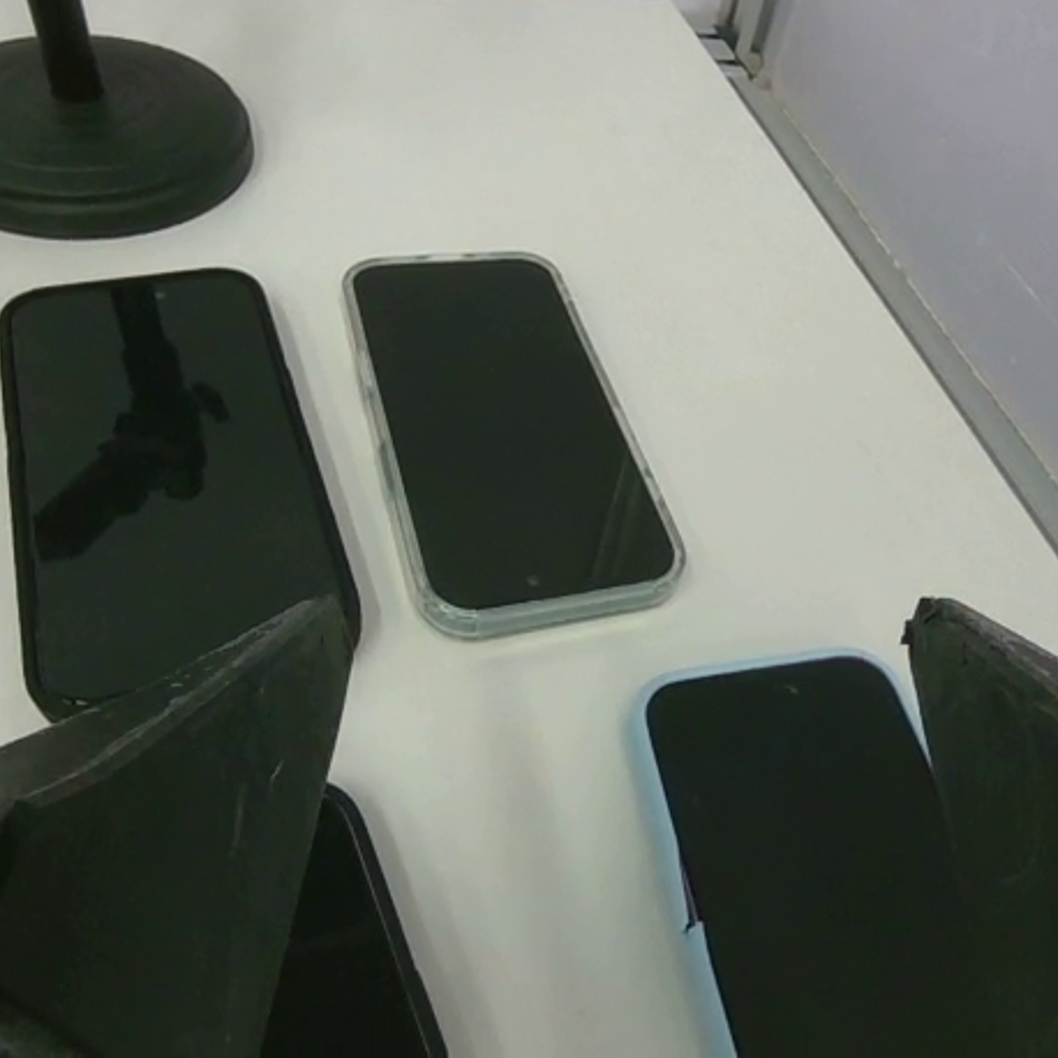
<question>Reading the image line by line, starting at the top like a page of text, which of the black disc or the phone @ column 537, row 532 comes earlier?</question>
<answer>the black disc</answer>
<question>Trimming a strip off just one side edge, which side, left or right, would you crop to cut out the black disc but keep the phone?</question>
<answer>left</answer>
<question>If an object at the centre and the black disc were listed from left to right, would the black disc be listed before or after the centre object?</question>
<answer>before</answer>
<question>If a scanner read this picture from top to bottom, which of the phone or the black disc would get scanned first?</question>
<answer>the black disc</answer>
